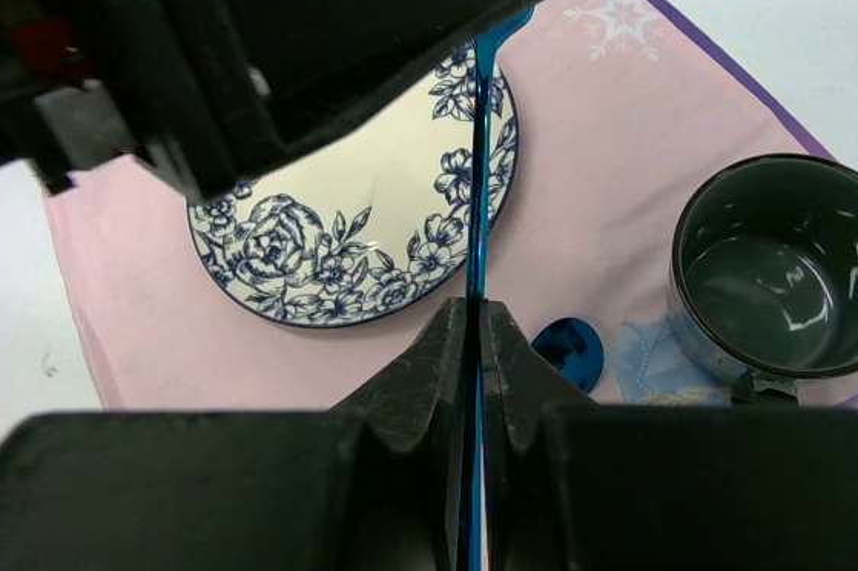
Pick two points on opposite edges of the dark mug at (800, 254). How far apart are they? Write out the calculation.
Physical size ≈ 9.2 cm
Edge pixels: (777, 388), (818, 158)
Size in the image = sqrt((818 - 777)^2 + (388 - 158)^2) = 234 px
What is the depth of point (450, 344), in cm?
10.8
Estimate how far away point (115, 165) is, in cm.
43.3
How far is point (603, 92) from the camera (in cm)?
36.6
